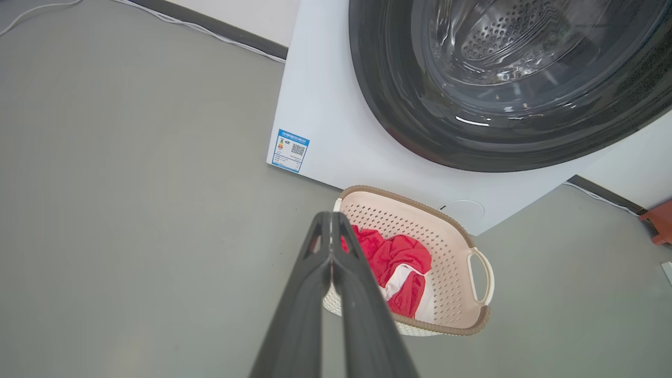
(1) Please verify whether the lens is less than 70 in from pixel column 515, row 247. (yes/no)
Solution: yes
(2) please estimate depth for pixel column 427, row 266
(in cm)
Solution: approx. 50 cm
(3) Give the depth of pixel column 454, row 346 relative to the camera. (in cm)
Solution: approx. 51 cm
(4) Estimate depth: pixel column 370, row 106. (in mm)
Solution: approx. 429 mm
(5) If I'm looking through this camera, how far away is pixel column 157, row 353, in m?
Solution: approx. 0.37 m
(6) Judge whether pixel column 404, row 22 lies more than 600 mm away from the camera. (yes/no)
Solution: no
